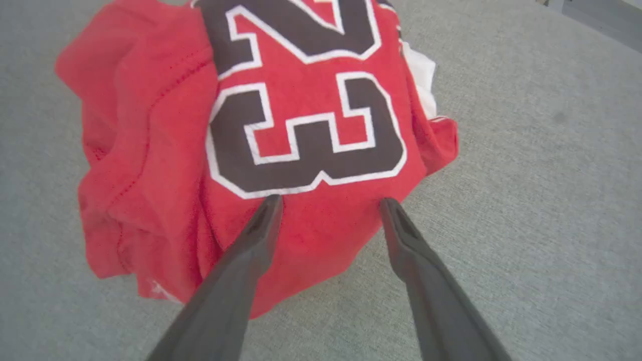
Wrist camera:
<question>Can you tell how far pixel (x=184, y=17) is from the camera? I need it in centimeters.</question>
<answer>9.3</answer>
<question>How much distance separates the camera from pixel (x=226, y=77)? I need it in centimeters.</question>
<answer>9.5</answer>
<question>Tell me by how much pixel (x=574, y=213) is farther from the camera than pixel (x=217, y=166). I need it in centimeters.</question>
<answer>6.0</answer>
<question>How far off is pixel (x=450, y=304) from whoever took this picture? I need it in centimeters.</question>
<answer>6.3</answer>
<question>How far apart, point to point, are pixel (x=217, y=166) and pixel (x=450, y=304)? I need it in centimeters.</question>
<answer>9.0</answer>
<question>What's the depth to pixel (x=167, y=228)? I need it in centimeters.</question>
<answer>9.2</answer>
